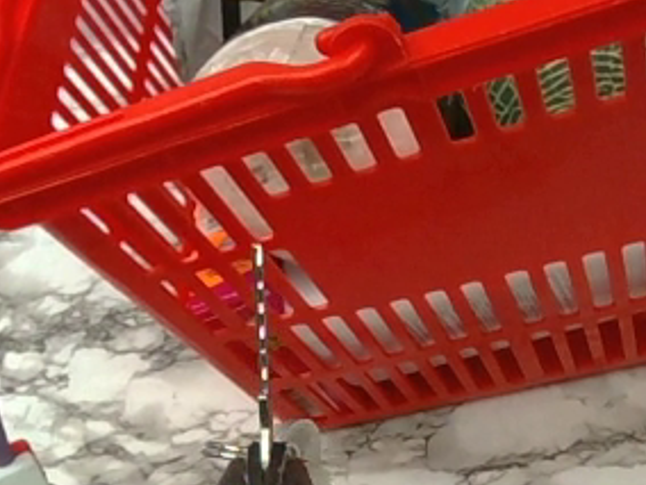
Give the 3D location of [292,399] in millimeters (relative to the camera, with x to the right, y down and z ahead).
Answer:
(-15, 77, 432)

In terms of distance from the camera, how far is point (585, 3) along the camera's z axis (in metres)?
0.244

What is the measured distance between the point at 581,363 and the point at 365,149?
0.178m

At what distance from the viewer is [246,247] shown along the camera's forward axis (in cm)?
33.3

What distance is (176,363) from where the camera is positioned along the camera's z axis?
0.540m

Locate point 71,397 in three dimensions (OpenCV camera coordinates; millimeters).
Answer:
(-159, 97, 554)

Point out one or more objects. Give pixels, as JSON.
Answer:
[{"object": "key", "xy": [258, 349]}]

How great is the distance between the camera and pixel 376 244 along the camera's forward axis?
1.096 feet

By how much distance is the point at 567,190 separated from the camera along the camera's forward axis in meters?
0.315

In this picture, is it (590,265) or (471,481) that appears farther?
(471,481)

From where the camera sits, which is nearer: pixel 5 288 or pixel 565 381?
pixel 565 381

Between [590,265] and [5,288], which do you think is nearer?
[590,265]

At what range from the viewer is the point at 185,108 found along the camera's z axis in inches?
10.47

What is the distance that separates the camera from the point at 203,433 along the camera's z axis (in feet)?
1.634

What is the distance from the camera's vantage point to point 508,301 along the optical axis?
0.369m

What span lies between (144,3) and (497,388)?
26.0cm

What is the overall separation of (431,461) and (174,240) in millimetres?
177

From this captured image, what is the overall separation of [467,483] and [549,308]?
102 mm
